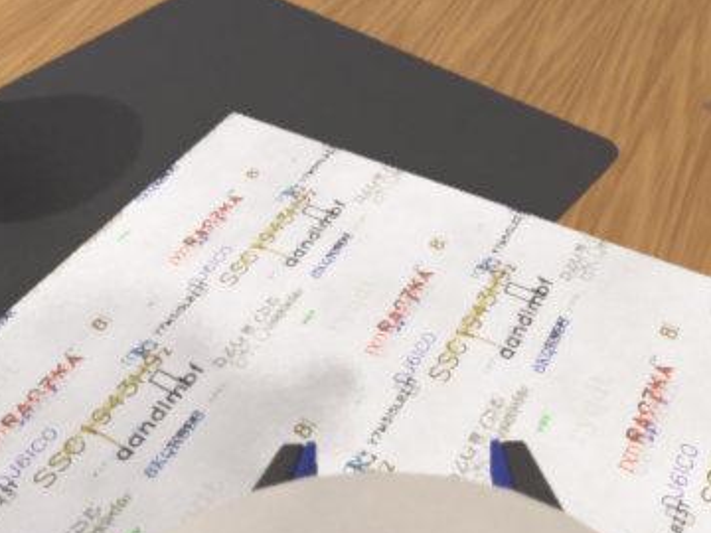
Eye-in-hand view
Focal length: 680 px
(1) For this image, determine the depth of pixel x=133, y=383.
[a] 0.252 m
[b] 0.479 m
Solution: a
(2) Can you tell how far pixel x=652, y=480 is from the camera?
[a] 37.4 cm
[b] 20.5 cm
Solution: b
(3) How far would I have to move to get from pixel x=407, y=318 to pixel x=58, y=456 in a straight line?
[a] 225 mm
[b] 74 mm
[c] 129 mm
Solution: c
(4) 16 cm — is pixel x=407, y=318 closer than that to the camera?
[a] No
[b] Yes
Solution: a
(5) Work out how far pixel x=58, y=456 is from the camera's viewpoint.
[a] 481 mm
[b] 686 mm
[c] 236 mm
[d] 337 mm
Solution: c
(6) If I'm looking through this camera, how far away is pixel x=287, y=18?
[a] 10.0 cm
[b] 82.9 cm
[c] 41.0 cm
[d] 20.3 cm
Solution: c
